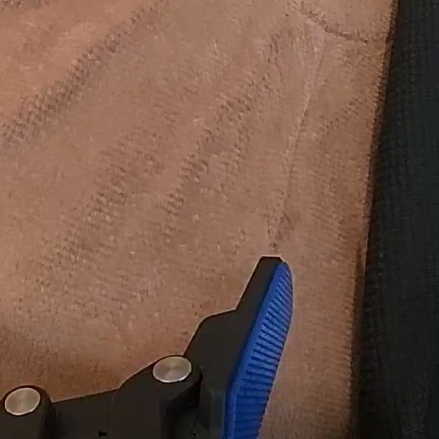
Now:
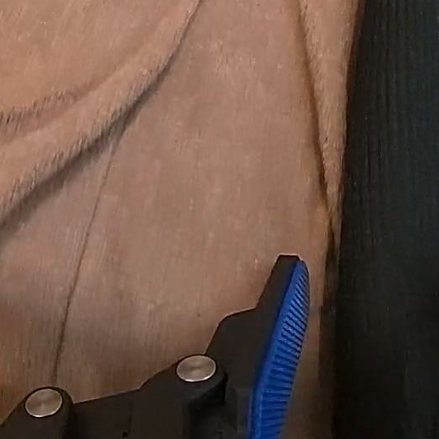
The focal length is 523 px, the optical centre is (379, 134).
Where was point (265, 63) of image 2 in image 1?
[333, 315]
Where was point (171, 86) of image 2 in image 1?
hidden
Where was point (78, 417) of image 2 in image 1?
on the gripper
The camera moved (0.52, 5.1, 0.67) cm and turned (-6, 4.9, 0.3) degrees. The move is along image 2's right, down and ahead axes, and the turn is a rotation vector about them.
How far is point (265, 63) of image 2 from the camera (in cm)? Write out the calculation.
Same point in image 1: (333, 315)
Lens distortion: too large to triangulate
Depth ≈ 12.7 cm
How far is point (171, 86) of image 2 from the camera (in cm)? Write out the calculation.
Same point in image 1: hidden, so can't triangulate
Depth ≈ 10.9 cm
